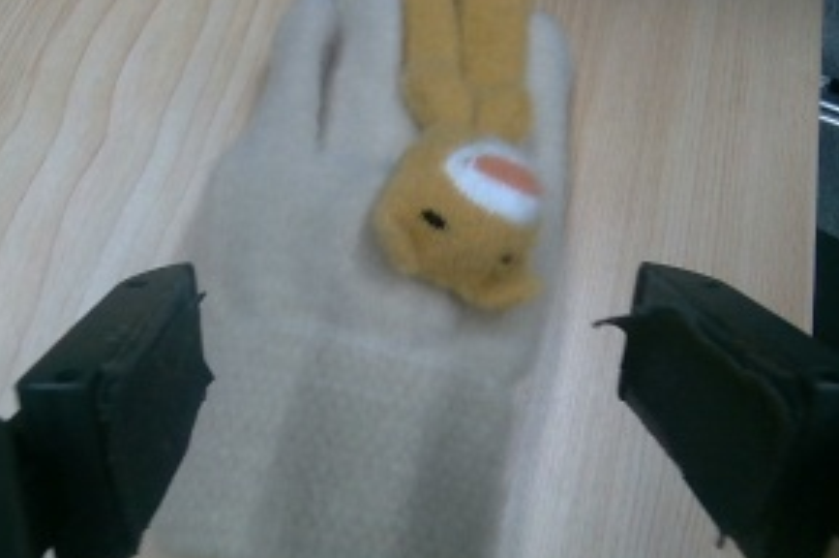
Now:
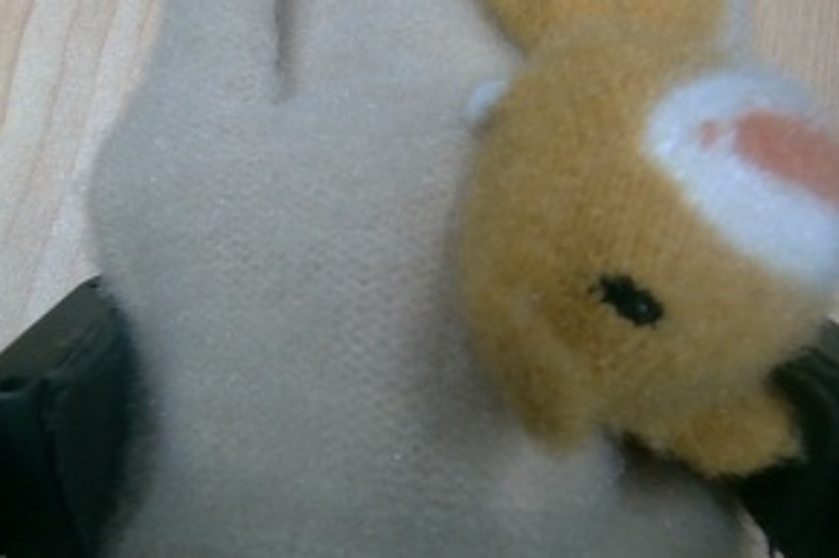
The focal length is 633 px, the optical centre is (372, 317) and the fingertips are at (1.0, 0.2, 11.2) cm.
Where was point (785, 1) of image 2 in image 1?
[597, 135]
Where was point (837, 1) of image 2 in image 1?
[625, 139]
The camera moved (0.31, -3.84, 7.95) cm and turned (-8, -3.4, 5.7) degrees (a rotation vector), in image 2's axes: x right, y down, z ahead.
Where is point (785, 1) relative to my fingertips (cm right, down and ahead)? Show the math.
Same point in image 1: (597, 135)
Lens distortion: small
Without the rotation = (597, 135) rotated by (8, 3.4, -5.7) degrees = (629, 3)
Disparity in x = 629 - 785 = -156 px
Pixels from centre = 629 - 372 = 257 px
Depth = (focal length * move right - pixels from centre * move ahead) / disparity = (633 * 0.31 - 257 * 7.95) / (-156) = (196.23 - 2043.15) / (-156) = -1846.92 / (-156) = 11.8 cm
Right of the camera = (x - centre x) * depth / focal length = (785 - 372) * 11.8 / 633 = 7.7 cm
Down from the camera = (y - centre y) * depth / focal length = (1 - 317) * 11.8 / 633 = -5.9 cm
From the fingertips = (right, down, depth) - fingertips = (7.7, -5.9, 11.8) - (1.0, 0.2, 11.2) = (6.7, -6.1, 0.6) cm
Is that point where the fingertips would close? no
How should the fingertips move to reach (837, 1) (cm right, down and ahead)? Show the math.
Same point in image 1: (625, 139)
Lens distortion: small
Without the rotation = (625, 139) rotated by (8, 3.4, -5.7) degrees = (660, 4)
Disparity in x = 660 - 837 = -177 px
Pixels from centre = 660 - 372 = 288 px
Depth = (focal length * move right - pixels from centre * move ahead) / disparity = (633 * 0.31 - 288 * 7.95) / (-177) = (196.23 - 2289.6) / (-177) = -2093.37 / (-177) = 11.8 cm
Right of the camera: about 8.8 cm
Down from the camera: about -6.0 cm
From the fingertips = (right, down, depth) - fingertips = (8.8, -6.0, 11.8) - (1.0, 0.2, 11.2) = (7.8, -6.2, 0.6) cm
Is that point where the fingertips would close? no
